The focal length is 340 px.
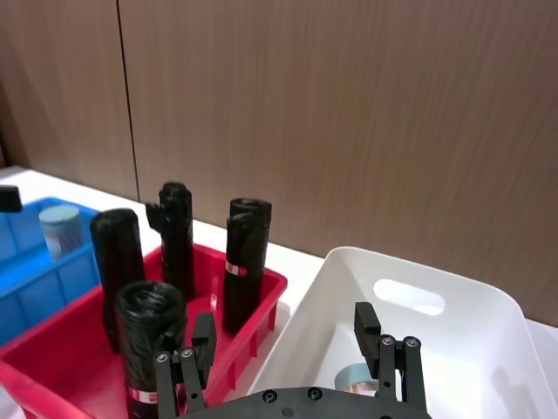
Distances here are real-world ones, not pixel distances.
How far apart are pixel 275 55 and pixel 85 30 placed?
1.204 ft

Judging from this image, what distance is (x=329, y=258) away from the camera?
15.25 inches

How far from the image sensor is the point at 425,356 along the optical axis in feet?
1.326

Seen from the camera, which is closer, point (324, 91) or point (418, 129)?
point (418, 129)

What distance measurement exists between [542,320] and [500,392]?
241 mm

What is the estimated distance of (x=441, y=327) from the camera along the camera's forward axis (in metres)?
0.393

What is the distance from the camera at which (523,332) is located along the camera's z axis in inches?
12.12

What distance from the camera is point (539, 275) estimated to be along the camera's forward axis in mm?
459

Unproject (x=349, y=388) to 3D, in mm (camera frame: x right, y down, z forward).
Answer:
(65, 162, 310)

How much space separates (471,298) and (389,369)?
0.972 feet

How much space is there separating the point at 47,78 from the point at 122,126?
19.6 centimetres

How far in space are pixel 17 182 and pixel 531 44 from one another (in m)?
0.939

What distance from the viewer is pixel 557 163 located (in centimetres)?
40.3

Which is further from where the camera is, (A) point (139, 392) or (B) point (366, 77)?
(B) point (366, 77)

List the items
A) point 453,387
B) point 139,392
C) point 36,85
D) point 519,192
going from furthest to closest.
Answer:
point 36,85, point 519,192, point 453,387, point 139,392

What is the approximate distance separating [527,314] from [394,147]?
0.309 m

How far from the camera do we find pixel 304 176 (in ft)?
1.789

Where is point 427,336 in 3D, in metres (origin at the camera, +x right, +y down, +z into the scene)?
(0.178, 0.149, 0.403)

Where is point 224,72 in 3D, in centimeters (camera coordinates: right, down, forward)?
(-8.2, -21.3, 53.2)

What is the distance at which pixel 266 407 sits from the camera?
0.347 ft

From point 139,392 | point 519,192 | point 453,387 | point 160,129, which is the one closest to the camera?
point 139,392

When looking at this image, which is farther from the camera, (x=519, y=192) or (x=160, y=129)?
(x=160, y=129)

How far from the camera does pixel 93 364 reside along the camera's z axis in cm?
36.1
